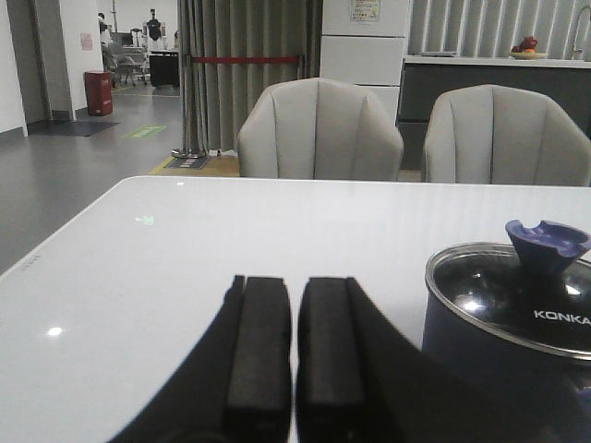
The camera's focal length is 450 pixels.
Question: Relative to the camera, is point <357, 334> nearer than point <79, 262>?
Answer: Yes

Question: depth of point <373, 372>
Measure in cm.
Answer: 7.4

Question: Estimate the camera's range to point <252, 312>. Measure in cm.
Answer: 9.4

